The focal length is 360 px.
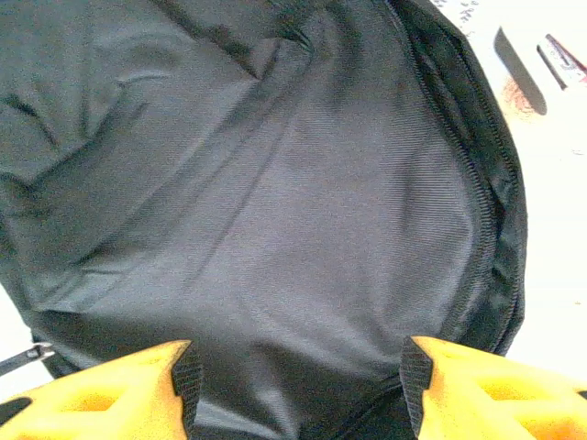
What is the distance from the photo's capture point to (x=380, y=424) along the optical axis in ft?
0.687

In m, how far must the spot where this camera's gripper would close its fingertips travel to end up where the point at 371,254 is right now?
0.121

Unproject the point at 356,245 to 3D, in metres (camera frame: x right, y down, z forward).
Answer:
(0.035, 0.015, 0.209)

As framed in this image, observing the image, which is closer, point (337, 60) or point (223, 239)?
point (337, 60)

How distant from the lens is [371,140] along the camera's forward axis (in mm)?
197

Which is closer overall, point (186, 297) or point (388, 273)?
point (388, 273)

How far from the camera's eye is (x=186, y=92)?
0.204 metres

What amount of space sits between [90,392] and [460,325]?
16.4 cm

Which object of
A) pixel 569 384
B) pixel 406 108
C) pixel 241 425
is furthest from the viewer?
pixel 241 425

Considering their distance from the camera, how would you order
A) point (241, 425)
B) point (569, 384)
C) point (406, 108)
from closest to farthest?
1. point (569, 384)
2. point (406, 108)
3. point (241, 425)

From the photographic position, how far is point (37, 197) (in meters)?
0.244

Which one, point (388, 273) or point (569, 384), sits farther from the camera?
point (388, 273)

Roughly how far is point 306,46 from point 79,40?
0.489ft

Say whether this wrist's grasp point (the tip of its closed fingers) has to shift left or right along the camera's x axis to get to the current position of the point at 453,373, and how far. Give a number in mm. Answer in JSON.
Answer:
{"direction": "right", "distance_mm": 30}

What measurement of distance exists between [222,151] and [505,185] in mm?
150

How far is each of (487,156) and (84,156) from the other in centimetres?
23.6

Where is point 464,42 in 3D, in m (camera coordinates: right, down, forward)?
(0.067, -0.071, 0.141)

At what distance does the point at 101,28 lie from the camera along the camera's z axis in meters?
0.223

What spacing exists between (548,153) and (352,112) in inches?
5.03

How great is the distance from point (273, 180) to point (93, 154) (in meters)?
0.120

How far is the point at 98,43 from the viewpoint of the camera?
0.733 feet

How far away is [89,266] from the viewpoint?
0.228 meters

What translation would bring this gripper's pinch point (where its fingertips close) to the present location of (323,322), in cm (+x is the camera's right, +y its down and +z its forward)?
(1.6, 2.8, 12.8)

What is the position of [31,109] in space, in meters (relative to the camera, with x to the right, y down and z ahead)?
(-0.180, -0.075, 0.241)

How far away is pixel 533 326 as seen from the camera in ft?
0.739

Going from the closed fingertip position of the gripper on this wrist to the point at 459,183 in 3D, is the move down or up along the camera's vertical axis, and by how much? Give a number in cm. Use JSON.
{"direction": "up", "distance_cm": 5.3}

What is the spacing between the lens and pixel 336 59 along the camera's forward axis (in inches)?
7.73
